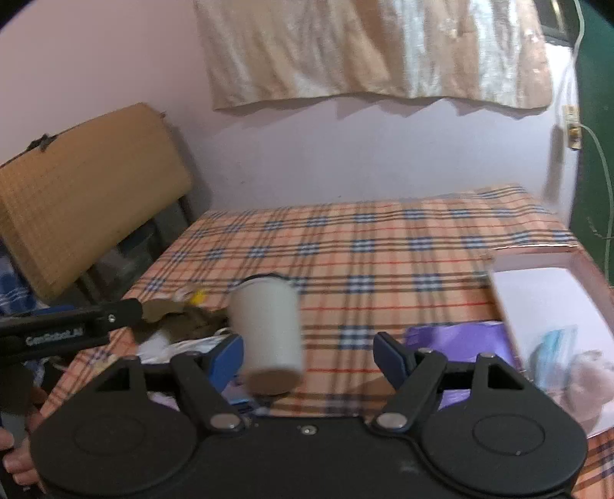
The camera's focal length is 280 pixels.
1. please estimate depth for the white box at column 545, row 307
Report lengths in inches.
It's about 11.1 in away.
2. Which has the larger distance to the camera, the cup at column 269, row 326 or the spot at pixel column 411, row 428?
The cup at column 269, row 326 sits farther back.
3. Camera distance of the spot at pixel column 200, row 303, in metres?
0.449 m or so.
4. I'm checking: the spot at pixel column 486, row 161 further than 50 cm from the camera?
Yes
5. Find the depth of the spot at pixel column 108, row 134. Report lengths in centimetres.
Close to 73.8 cm.
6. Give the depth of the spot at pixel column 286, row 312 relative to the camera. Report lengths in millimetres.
That's 303 mm.
